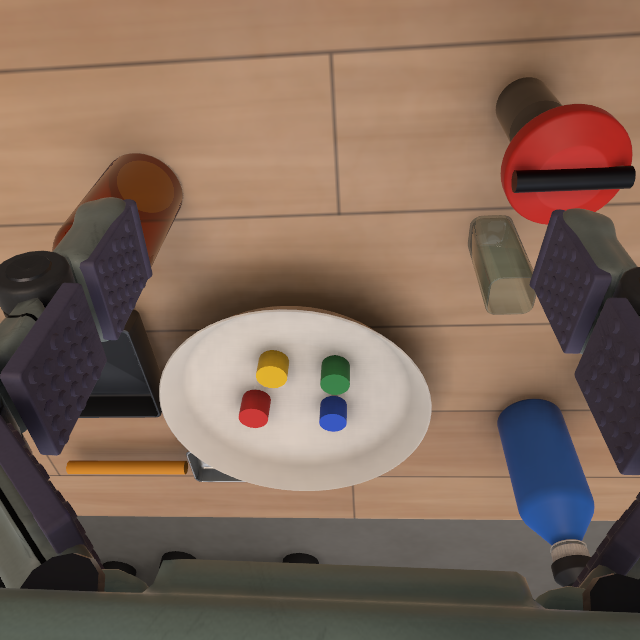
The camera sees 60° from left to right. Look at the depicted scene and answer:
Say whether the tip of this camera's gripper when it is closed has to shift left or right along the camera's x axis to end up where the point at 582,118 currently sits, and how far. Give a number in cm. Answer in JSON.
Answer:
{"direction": "right", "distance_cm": 12.7}

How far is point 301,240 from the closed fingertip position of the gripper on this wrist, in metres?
0.32

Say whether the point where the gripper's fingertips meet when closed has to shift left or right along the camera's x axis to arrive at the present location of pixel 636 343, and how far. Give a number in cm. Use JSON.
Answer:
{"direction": "right", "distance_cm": 5.0}

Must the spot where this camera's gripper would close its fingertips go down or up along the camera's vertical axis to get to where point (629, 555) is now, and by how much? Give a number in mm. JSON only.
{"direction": "down", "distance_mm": 47}

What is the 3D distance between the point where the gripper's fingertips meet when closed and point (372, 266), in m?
0.34

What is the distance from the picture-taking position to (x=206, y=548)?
2376mm

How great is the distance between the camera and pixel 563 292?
126mm

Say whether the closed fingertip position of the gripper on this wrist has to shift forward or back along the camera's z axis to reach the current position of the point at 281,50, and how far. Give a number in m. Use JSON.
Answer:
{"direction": "forward", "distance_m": 0.225}

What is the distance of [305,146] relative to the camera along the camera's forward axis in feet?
1.33

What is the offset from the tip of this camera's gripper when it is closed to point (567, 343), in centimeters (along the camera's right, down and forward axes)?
(5.0, 2.3, -1.5)

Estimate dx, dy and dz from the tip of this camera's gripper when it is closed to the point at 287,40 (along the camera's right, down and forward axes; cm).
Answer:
(-2.6, -16.4, 22.1)

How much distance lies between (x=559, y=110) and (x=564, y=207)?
0.05 metres

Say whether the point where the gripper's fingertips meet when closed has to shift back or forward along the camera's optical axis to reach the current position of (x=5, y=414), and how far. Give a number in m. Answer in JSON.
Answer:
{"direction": "back", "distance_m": 0.045}

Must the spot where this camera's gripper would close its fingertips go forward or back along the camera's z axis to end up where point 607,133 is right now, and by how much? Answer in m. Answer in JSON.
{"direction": "forward", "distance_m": 0.142}

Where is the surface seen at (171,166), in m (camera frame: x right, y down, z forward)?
(-0.113, -0.117, 0.421)

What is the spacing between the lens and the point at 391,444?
1.905ft

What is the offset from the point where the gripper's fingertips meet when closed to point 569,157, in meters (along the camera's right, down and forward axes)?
(0.124, -0.066, 0.146)

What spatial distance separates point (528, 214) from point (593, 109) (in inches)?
2.41

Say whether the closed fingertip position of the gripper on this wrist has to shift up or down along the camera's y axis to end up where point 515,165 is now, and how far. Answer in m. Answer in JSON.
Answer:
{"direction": "up", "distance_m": 0.065}

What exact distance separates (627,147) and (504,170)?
61 millimetres
